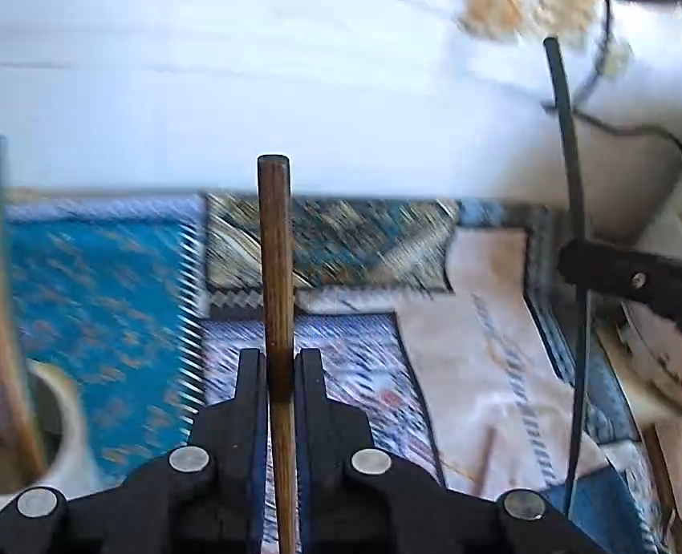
Input: whether the spot at (643, 531) is farther from the viewer than the spot at (66, 475)
Yes or no?
Output: yes
Input: So how far away from us is the spot at (151, 486) in this picture? A rough figure will do.
Output: 0.07 m
Input: Depth reading at the spot at (98, 347)? A rough figure will do.
Output: 0.35 m
Input: What depth would a depth sensor at the camera report for the spot at (236, 307)? A rough figure will do.
Output: 0.42 m
Input: Is the spot at (501, 139) more distant from the camera than 0.3 m? Yes or no?
Output: yes
